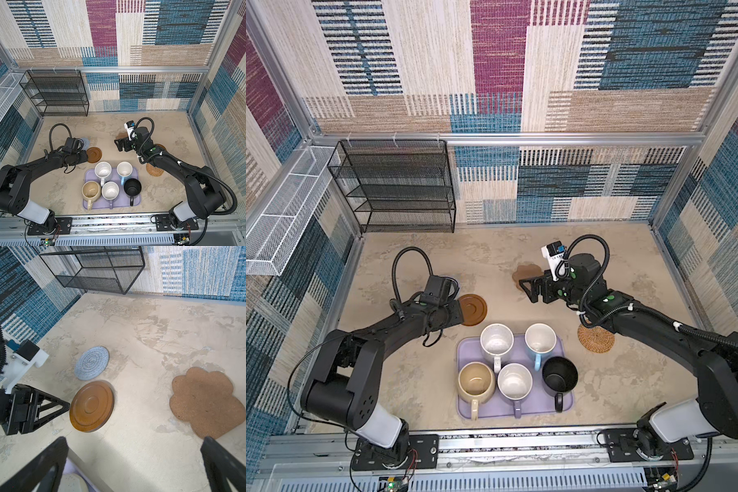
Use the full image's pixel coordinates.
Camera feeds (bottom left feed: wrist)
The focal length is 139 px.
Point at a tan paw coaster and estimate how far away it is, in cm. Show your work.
Position in the image: (207, 401)
Edges: (178, 418), (233, 385)
Size in pixels = sqrt((233 - 178)**2 + (418 - 385)**2) = 64 px
True size ~ 11.4 cm
Depth = focal length * true size / size in pixels = 139 * 11.4 / 64 = 24.8 cm
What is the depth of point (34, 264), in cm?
53.5
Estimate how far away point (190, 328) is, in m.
0.350
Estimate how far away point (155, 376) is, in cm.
31.1
